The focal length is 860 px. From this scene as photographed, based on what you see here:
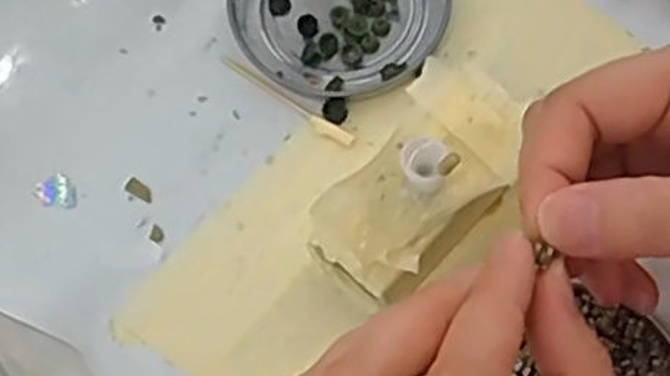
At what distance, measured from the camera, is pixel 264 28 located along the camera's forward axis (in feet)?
1.104

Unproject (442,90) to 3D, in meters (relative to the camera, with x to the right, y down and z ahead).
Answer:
(0.036, -0.032, 0.282)

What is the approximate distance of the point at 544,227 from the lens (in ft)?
0.672

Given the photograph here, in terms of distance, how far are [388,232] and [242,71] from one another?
0.320ft

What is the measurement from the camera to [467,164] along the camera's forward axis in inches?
10.67

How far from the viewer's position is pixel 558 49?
315mm

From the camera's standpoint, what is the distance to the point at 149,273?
30.9cm

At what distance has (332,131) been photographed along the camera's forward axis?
31.6 centimetres

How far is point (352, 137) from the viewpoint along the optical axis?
0.315 meters

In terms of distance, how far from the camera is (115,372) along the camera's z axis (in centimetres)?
29.9

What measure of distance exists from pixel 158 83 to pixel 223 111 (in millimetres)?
26

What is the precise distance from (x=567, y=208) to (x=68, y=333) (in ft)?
0.593

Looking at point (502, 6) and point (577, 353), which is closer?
point (577, 353)

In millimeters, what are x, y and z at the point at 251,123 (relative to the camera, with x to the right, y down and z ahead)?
(-29, -23, 323)

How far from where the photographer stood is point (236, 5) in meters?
0.339

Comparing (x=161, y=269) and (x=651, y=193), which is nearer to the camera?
(x=651, y=193)

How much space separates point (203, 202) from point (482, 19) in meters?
0.122

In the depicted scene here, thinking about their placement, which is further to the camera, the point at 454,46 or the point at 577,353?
the point at 454,46

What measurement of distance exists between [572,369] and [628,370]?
77 millimetres

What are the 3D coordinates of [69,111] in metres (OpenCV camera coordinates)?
(-0.093, -0.026, 0.334)

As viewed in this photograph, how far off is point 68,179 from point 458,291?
6.81 inches
